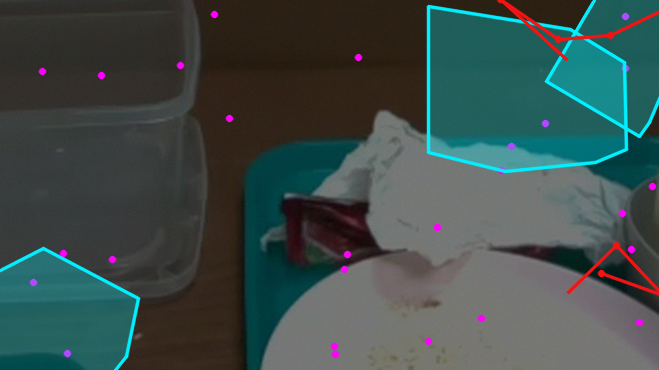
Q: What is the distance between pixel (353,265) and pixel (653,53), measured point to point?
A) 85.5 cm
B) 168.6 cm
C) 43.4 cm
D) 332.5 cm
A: C
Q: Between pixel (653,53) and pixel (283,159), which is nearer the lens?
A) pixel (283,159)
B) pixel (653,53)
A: A
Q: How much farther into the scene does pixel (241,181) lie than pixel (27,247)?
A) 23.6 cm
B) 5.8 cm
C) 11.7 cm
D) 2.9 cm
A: C
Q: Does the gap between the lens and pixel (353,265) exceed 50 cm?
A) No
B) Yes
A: A
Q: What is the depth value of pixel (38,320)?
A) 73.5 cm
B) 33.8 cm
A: B
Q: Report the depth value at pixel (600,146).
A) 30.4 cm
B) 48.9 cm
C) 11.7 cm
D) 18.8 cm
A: B
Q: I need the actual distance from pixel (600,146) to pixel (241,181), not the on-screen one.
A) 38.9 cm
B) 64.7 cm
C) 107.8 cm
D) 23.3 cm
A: D
